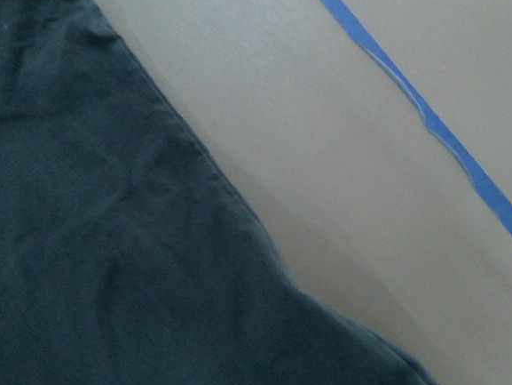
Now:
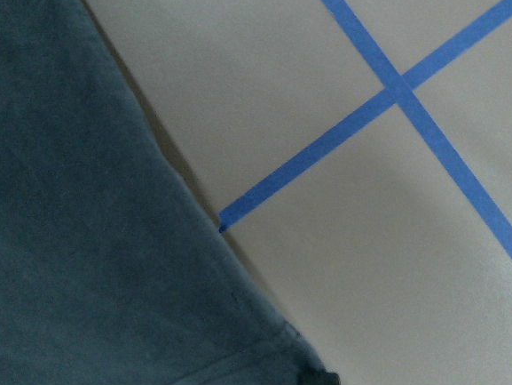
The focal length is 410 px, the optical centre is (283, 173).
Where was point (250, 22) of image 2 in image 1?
[443, 269]
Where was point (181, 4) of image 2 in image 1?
[366, 244]
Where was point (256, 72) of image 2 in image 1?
[452, 325]
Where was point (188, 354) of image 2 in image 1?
out of view
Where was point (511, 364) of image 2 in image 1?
out of view
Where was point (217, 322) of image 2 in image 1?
out of view
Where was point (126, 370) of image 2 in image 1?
out of view
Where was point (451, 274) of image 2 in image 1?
out of view
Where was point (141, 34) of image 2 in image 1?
[321, 274]
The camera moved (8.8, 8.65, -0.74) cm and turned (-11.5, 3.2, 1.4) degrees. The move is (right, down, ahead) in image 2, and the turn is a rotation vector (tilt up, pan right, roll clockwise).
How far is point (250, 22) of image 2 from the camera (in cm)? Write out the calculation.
Same point in image 1: (443, 269)
Lens distortion: small
Without the rotation = (443, 269) rotated by (11.5, -3.2, -1.4) degrees = (415, 181)
Disparity in x = 415 - 250 = 165 px
Pixels from centre = 415 - 283 = 132 px
Depth = (focal length * move right - pixels from centre * move ahead) / disparity = (410 * 8.8 - 132 * (-0.74)) / 165 = (3608 - (-97.68)) / 165 = 3705.68 / 165 = 22.5 cm
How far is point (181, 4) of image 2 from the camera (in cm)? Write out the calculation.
Same point in image 1: (366, 244)
Lens distortion: small
Without the rotation = (366, 244) rotated by (11.5, -3.2, -1.4) degrees = (342, 159)
Disparity in x = 342 - 181 = 161 px
Pixels from centre = 342 - 283 = 59 px
Depth = (focal length * move right - pixels from centre * move ahead) / disparity = (410 * 8.8 - 59 * (-0.74)) / 161 = (3608 - (-43.66)) / 161 = 3651.66 / 161 = 22.7 cm
